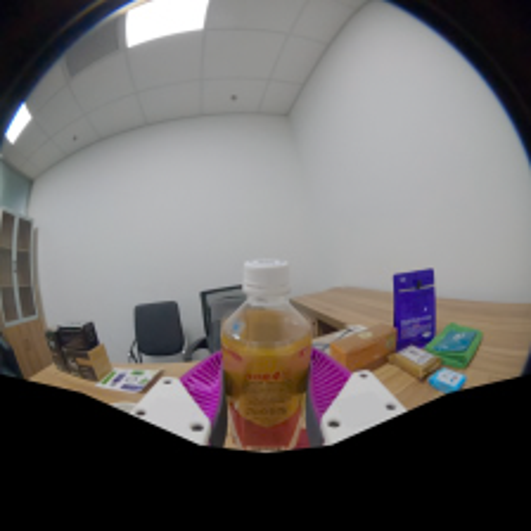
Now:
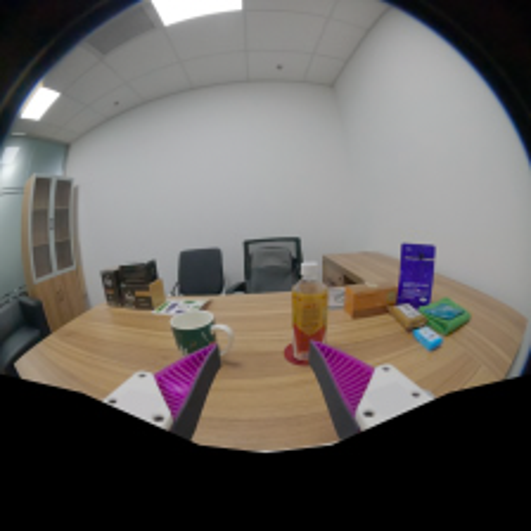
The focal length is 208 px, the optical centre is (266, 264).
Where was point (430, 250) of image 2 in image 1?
[428, 275]
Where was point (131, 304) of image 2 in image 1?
[76, 372]
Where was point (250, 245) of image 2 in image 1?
[207, 296]
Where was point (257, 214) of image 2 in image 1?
[213, 261]
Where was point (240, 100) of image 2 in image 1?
[193, 137]
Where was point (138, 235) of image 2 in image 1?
[93, 288]
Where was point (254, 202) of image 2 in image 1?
[210, 248]
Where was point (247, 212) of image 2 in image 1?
[203, 259]
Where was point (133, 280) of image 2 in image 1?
[73, 345]
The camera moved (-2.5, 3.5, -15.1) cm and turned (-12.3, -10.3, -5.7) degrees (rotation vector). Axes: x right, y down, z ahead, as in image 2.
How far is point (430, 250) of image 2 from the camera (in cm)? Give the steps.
Match in image 1: (428, 275)
Lens distortion: too large to triangulate
Depth ≈ 45.6 cm
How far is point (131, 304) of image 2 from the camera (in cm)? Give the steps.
Match in image 1: (76, 372)
Lens distortion: too large to triangulate
Depth ≈ 62.5 cm
